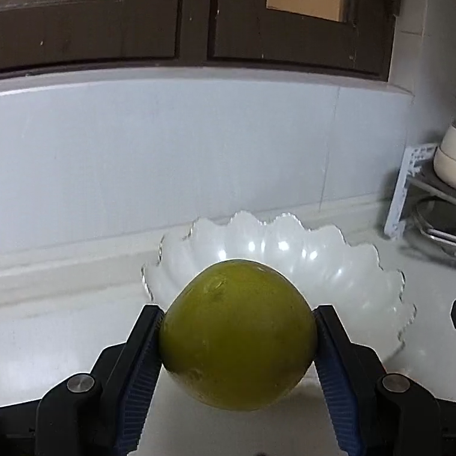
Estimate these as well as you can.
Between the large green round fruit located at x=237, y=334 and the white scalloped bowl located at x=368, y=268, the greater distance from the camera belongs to the white scalloped bowl.
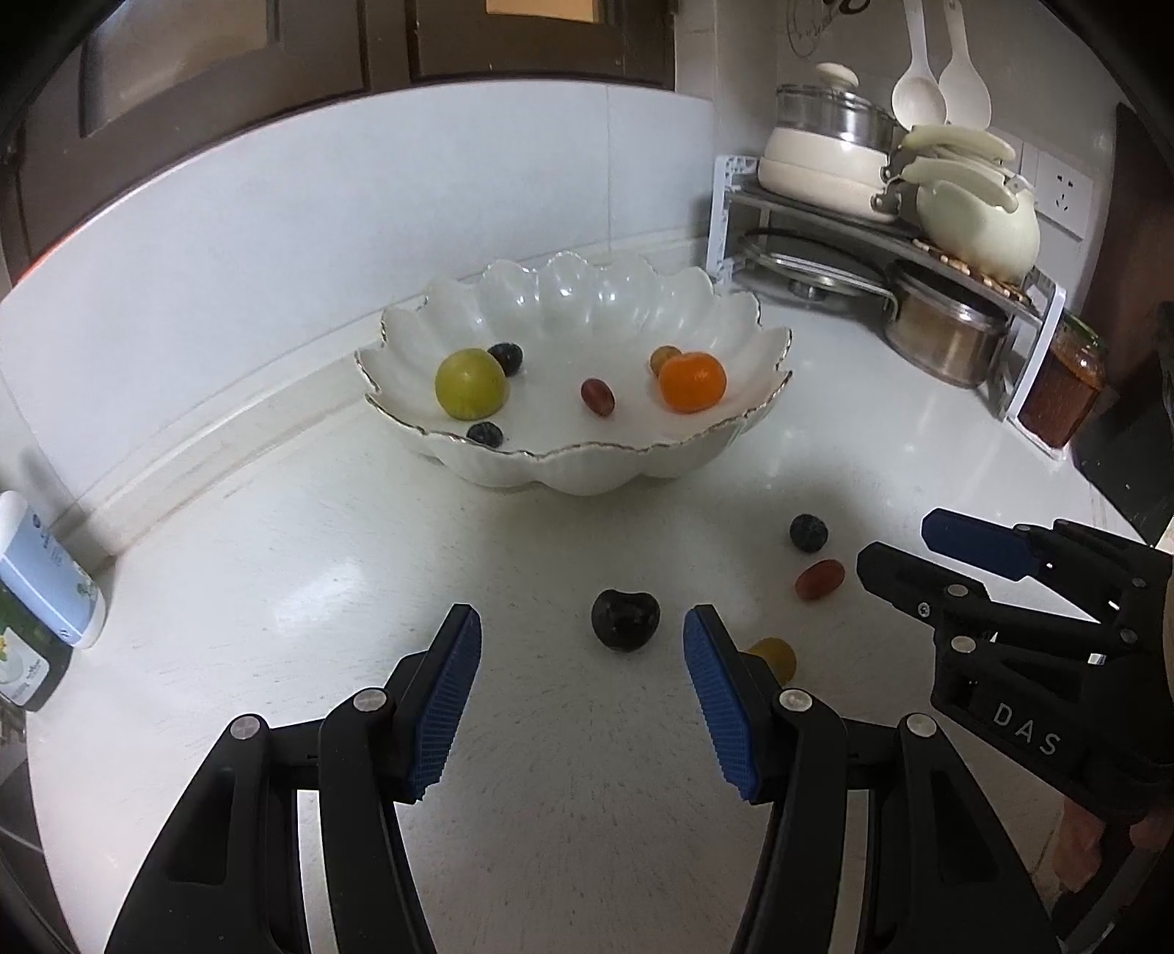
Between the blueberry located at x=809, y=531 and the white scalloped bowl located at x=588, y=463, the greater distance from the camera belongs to the blueberry.
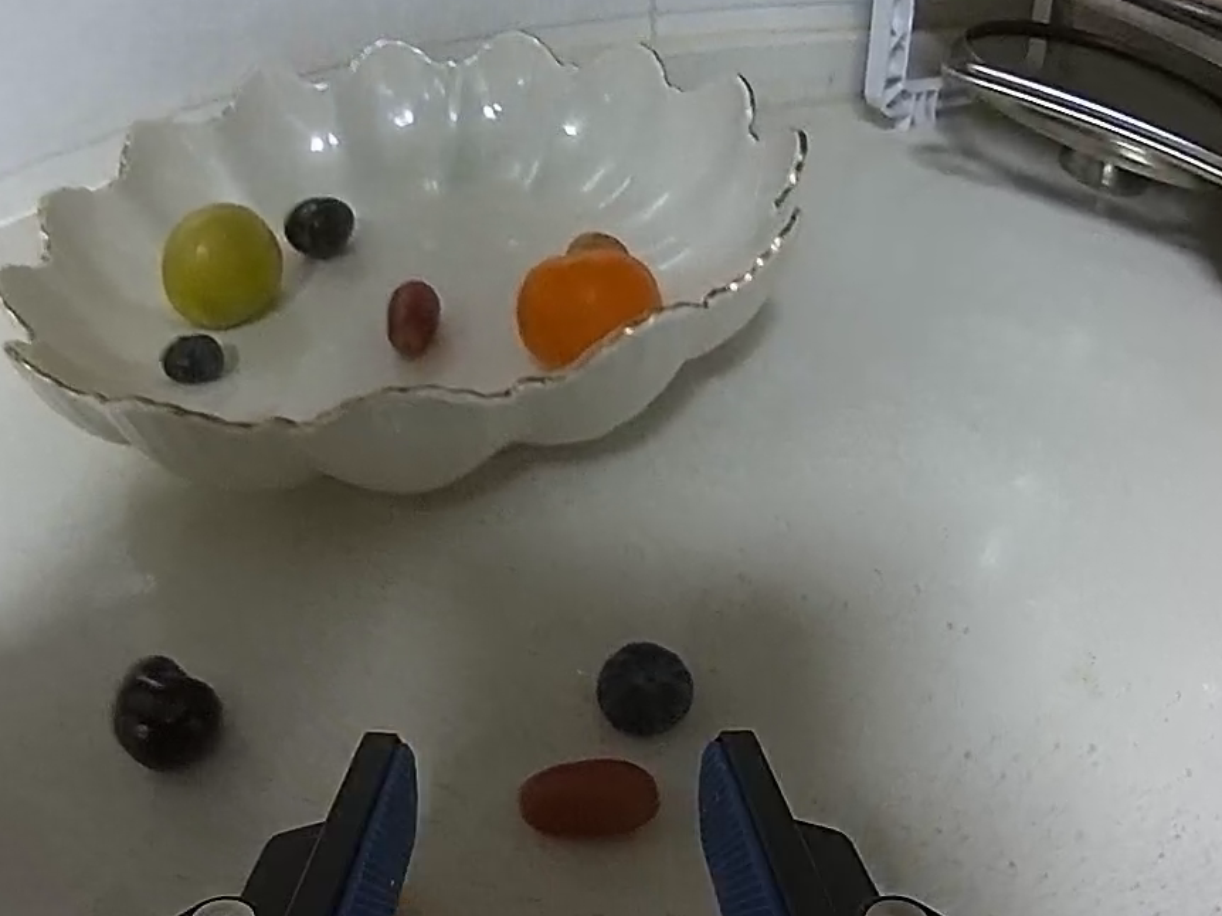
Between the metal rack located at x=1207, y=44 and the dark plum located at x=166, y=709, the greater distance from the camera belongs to the metal rack.
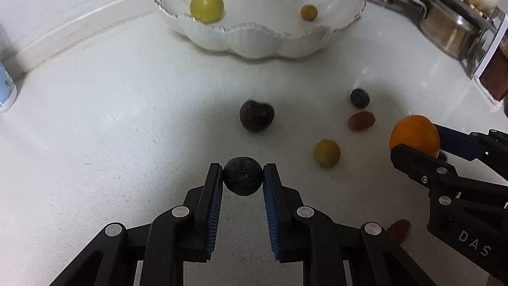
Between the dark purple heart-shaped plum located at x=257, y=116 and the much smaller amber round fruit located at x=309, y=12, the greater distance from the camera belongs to the much smaller amber round fruit.
